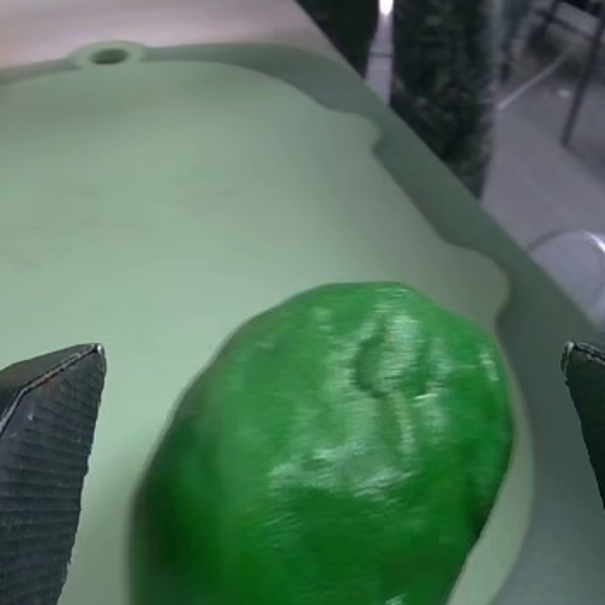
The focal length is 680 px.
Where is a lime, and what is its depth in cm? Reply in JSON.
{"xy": [326, 484], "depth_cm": 8.6}
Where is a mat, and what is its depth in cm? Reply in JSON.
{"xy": [120, 203], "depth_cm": 22.4}
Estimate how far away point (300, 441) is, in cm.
8.9
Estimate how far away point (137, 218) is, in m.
0.217
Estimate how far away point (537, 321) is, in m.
0.177
